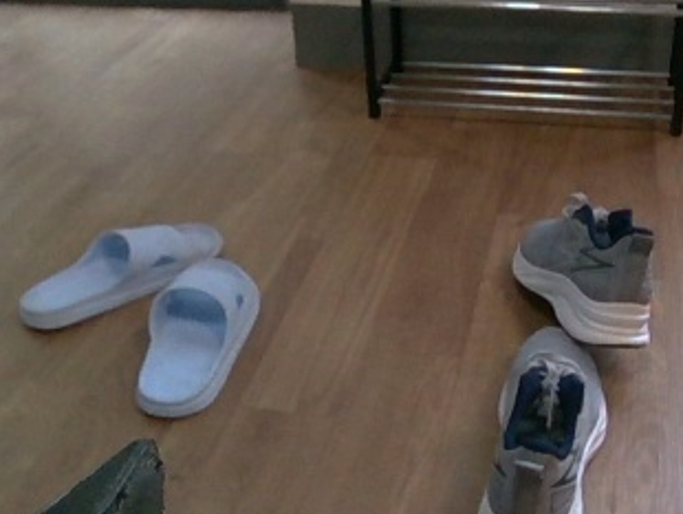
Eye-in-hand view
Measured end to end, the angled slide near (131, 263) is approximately 24.5 cm.
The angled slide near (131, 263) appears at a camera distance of 103.2 cm.
